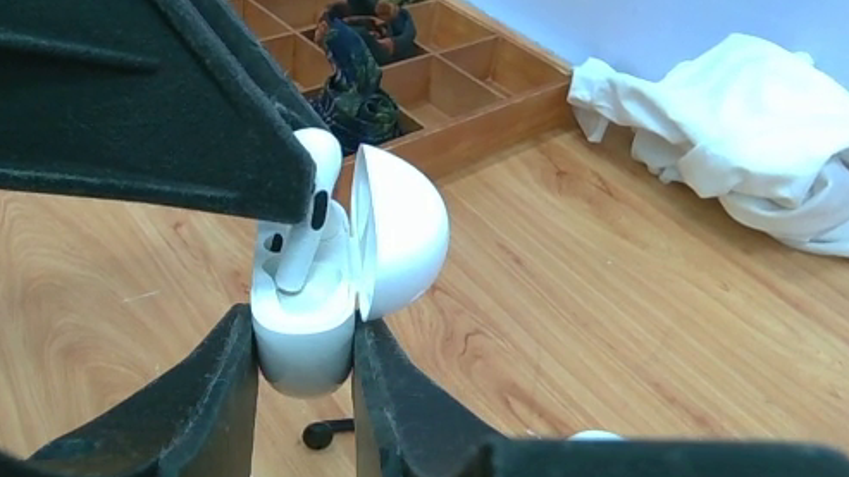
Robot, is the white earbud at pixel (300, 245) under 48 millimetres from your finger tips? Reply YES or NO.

YES

